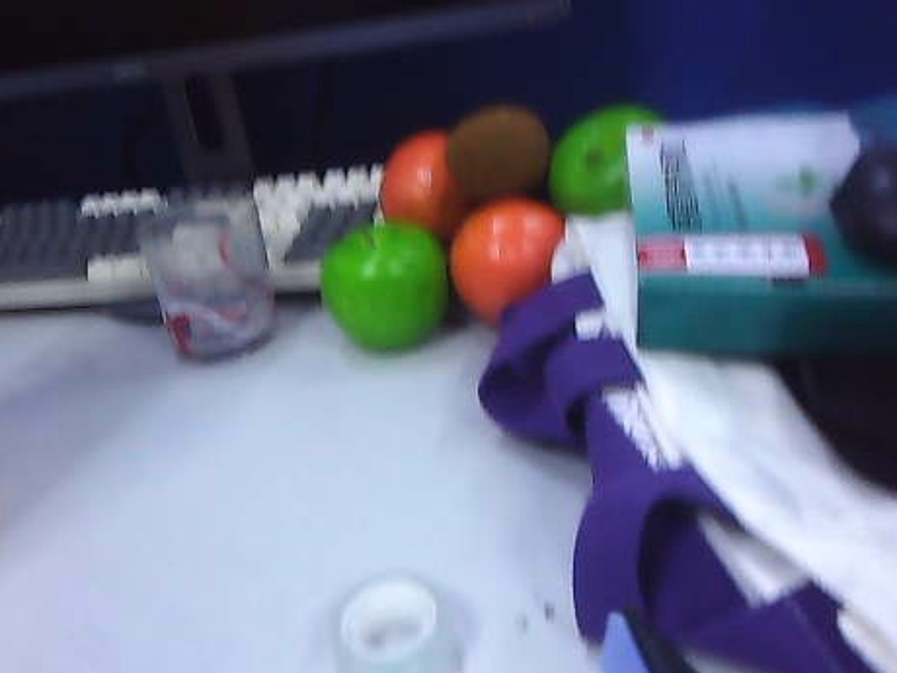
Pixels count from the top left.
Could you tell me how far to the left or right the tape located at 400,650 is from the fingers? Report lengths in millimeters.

right by 24

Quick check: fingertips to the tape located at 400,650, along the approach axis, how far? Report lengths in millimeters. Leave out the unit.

146

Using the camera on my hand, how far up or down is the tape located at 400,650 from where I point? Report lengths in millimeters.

down by 206

